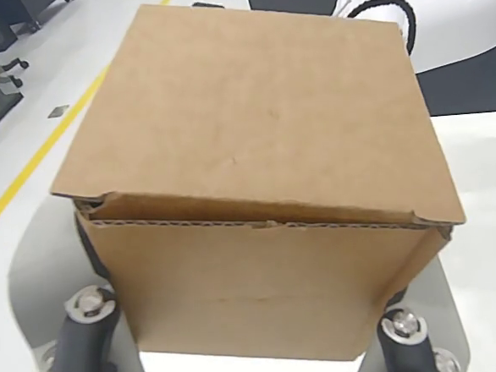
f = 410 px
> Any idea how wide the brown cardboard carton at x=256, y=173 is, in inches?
3.2 in
